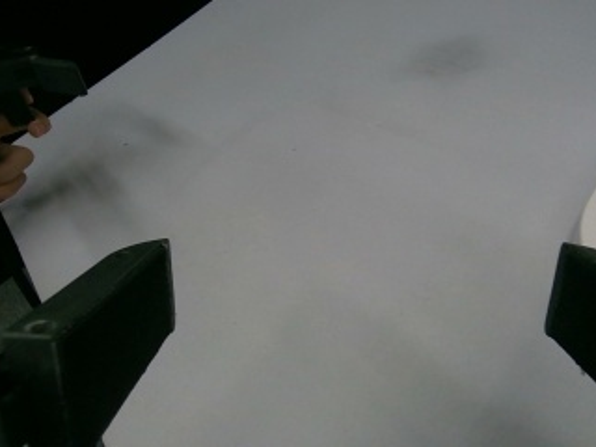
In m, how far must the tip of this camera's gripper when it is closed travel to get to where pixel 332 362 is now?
0.107

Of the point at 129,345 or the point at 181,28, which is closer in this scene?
the point at 129,345

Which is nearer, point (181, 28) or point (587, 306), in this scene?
point (587, 306)

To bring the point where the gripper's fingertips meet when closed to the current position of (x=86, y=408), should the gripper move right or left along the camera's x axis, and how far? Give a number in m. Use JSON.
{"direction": "left", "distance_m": 0.047}

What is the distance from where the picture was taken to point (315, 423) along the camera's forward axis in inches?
7.26

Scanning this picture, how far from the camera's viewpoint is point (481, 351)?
0.575 feet

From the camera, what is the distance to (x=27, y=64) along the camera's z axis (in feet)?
1.023

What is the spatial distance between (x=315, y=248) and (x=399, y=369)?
0.088 meters

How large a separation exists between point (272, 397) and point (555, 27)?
316 millimetres

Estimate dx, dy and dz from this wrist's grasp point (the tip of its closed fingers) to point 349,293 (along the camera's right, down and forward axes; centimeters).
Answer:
(1.3, 3.1, 10.6)

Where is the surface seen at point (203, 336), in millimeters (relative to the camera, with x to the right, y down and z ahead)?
(-54, 66, 238)

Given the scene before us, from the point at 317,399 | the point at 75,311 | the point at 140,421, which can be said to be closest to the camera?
the point at 75,311

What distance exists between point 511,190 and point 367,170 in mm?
89

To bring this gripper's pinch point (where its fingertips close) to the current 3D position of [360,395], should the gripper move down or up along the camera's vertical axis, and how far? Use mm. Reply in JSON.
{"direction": "down", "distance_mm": 73}

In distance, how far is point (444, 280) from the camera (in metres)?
0.202

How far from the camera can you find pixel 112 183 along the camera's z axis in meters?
0.380

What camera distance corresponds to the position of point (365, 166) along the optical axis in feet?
0.888

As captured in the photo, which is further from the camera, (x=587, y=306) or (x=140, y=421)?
(x=140, y=421)

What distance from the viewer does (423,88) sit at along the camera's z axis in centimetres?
29.8

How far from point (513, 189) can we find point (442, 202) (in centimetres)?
3.8

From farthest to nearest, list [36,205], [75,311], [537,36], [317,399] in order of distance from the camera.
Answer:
[36,205]
[537,36]
[317,399]
[75,311]

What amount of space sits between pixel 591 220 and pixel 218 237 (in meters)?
0.214

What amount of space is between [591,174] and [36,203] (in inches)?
18.10

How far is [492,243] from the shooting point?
20.3 centimetres

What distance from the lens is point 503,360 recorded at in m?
0.170

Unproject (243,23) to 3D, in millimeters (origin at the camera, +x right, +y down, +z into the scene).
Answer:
(-66, -244, 495)

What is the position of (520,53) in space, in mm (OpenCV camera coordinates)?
(160, -122, 281)
